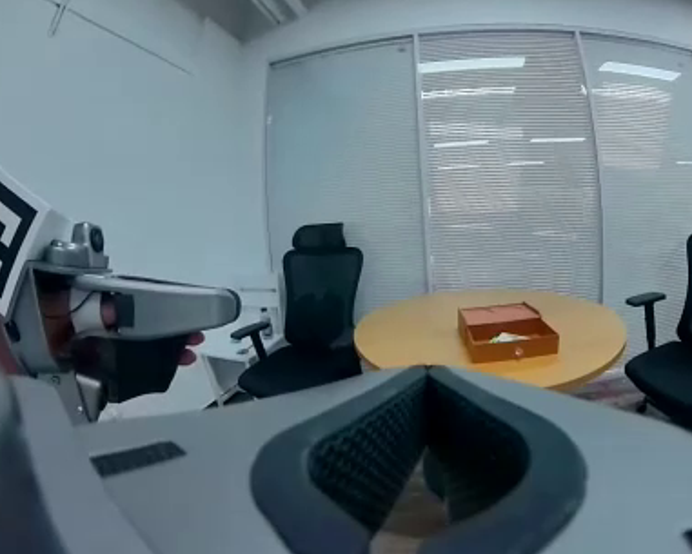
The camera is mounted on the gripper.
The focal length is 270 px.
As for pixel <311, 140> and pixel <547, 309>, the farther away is pixel <311, 140>.
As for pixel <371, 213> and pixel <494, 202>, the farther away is pixel <371, 213>.
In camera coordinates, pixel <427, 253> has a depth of 1.6 meters.
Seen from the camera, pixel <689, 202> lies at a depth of 0.8 meters.
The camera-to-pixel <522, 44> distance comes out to 1.1 meters.
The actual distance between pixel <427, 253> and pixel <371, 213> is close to 0.4 meters.
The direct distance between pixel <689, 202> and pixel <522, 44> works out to 1.6 meters.
